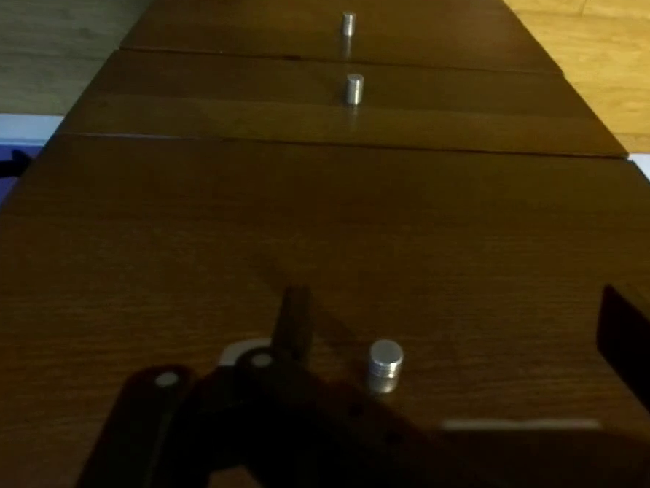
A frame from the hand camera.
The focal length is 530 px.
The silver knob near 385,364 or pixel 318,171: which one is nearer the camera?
the silver knob near 385,364
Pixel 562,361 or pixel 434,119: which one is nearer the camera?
pixel 562,361
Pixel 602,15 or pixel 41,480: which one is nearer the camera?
pixel 41,480
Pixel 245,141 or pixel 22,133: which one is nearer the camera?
pixel 245,141
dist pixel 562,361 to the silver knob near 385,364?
7 cm
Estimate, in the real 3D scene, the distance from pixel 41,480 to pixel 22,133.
111 cm
